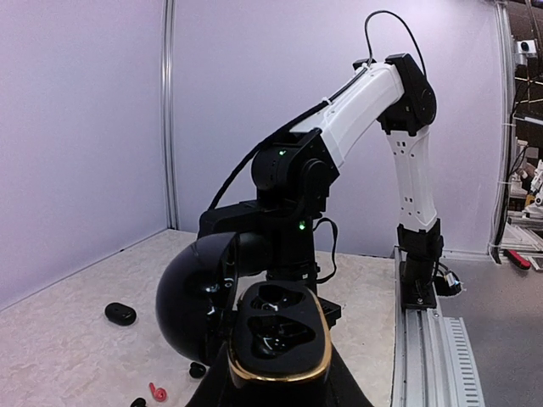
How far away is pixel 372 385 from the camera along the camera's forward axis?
32.8 centimetres

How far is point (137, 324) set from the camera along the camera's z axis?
454 millimetres

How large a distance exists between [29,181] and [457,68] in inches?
42.04

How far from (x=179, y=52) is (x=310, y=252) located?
2.813ft

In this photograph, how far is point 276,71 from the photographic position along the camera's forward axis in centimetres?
79.0

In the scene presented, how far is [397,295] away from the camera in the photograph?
0.546 metres

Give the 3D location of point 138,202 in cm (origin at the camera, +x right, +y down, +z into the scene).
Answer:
(-41.5, -0.6, 86.8)

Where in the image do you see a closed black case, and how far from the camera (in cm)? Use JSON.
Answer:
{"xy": [121, 315], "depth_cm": 44.8}

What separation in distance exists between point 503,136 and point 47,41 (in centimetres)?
115.1

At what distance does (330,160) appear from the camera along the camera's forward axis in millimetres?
314

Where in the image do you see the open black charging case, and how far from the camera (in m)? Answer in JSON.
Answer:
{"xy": [279, 340], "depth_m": 0.067}

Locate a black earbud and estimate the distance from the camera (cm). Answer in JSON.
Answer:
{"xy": [197, 370], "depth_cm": 35.1}

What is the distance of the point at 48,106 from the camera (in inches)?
21.12

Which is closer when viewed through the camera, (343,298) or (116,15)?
(343,298)

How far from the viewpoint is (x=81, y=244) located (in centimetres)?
66.8

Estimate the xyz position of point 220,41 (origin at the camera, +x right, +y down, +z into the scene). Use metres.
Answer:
(-0.162, -0.500, 0.823)

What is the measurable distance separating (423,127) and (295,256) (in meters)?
0.297

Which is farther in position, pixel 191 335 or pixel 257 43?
pixel 257 43

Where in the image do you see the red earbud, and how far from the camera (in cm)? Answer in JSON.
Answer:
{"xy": [157, 393], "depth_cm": 30.6}

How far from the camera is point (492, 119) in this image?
613 millimetres

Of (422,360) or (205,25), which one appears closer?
(422,360)
